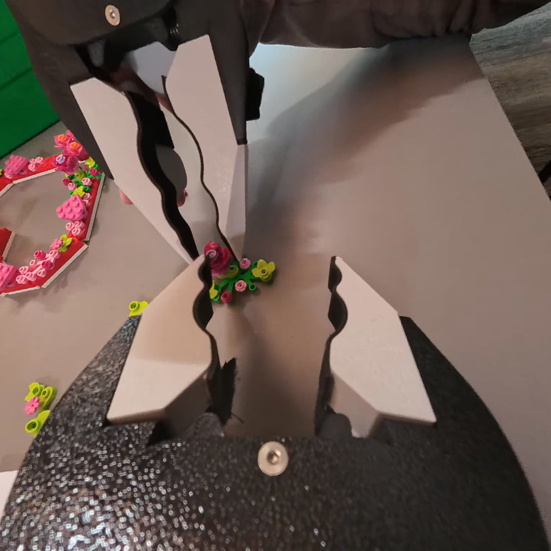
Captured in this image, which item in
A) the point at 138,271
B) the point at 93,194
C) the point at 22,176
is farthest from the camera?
the point at 22,176

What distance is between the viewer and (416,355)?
0.252 feet

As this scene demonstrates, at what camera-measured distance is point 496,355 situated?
12.4 centimetres

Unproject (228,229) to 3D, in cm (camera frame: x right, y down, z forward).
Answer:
(-2.6, -2.5, 14.1)

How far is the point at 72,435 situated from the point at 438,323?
155mm

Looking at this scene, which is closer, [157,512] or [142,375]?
[157,512]

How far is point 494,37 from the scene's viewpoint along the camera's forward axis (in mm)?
1355

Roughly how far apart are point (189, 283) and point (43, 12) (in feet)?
0.393

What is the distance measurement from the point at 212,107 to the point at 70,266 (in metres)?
0.189

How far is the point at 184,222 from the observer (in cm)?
15.1

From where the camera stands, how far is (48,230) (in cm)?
24.0

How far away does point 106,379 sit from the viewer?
0.067 metres

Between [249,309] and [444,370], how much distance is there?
0.363ft

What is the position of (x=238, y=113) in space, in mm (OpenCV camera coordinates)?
(-17, -73, 116)

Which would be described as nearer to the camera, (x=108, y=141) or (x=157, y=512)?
(x=157, y=512)

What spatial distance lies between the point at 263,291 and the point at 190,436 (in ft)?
0.339

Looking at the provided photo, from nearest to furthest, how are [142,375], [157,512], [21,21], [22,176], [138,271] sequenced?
[157,512] < [142,375] < [21,21] < [138,271] < [22,176]

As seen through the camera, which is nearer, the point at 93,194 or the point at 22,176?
the point at 93,194

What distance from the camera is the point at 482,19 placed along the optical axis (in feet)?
0.679

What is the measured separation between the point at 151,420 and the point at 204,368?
0.056 ft

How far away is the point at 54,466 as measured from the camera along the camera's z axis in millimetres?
49

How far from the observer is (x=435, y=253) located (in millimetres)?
152

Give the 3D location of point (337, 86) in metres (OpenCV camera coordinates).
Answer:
(0.056, -0.171, 0.237)
